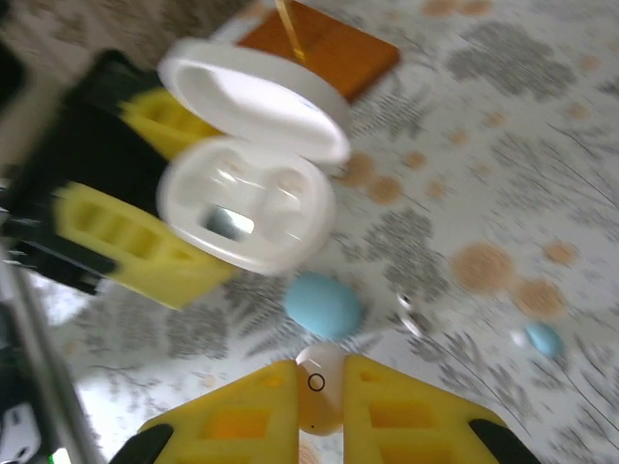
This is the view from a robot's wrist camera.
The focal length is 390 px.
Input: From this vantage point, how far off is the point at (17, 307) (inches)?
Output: The distance between the lens and the point at (17, 307) is 17.0 inches.
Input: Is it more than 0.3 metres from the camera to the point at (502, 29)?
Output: Yes
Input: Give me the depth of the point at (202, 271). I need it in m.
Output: The point at (202, 271) has a depth from the camera of 0.130 metres.
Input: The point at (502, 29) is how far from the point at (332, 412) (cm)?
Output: The direct distance between the point at (332, 412) and the point at (502, 29) works out to 43.9 centimetres.
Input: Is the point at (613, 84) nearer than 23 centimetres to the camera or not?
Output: No
